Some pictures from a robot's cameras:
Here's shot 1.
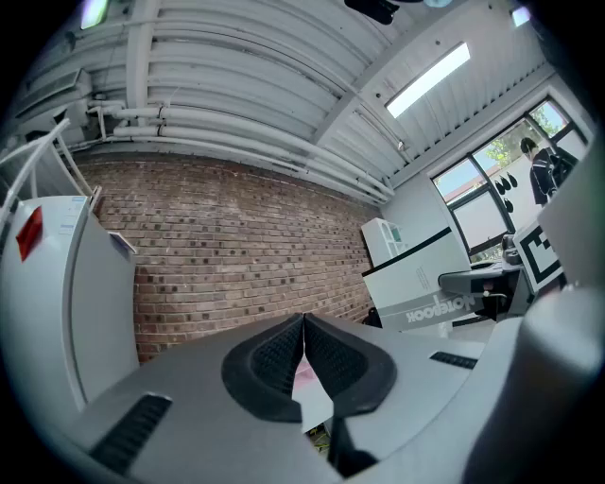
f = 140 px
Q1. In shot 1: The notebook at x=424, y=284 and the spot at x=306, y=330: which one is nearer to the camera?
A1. the spot at x=306, y=330

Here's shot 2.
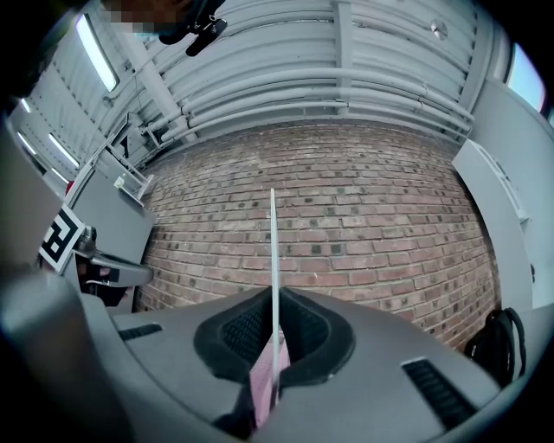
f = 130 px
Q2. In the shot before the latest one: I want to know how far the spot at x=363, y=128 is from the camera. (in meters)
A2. 1.48 meters

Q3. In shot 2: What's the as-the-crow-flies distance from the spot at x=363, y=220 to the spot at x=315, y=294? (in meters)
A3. 0.56 meters

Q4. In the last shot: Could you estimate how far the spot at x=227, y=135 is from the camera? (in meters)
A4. 1.18 meters

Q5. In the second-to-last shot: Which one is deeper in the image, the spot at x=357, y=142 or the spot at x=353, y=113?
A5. the spot at x=357, y=142

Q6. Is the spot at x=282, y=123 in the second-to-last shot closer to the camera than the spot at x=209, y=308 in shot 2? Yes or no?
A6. no

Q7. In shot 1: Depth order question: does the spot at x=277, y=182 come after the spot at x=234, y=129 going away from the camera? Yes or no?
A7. yes

